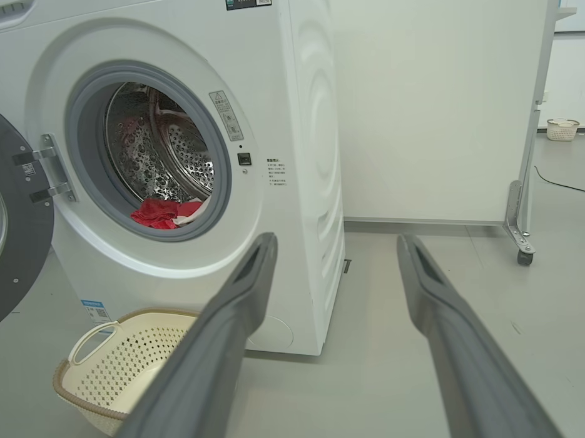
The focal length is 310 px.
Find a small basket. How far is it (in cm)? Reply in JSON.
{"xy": [101, 383], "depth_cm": 57.4}
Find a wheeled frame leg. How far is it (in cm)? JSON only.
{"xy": [515, 188], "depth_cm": 100.8}
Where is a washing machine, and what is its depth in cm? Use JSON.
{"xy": [226, 87], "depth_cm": 45.4}
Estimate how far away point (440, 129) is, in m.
0.95
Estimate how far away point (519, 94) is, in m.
0.87
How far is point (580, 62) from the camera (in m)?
2.16
